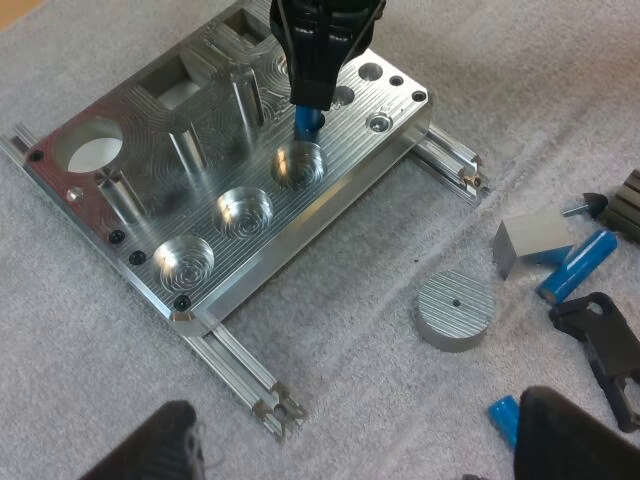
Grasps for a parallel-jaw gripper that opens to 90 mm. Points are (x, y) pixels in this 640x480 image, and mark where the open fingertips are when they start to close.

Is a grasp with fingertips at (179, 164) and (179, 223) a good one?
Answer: No

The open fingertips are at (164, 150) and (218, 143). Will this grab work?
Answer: Yes

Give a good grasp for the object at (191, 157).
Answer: [[163, 163], [217, 143]]

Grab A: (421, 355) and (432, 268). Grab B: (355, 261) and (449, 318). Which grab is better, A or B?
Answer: A

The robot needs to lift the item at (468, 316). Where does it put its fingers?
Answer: [[401, 297], [502, 333]]

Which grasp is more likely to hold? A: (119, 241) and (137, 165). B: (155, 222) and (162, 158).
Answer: A

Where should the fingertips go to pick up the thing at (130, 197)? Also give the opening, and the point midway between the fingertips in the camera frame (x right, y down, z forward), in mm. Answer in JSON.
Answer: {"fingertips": [[98, 218], [152, 186]], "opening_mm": 39, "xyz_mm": [-135, -32, 397]}

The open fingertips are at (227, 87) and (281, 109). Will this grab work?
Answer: Yes

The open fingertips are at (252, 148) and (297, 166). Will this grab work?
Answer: No

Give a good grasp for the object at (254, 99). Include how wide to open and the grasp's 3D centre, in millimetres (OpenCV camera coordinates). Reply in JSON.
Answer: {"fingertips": [[222, 111], [275, 99]], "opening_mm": 38, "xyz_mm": [-59, -103, 430]}

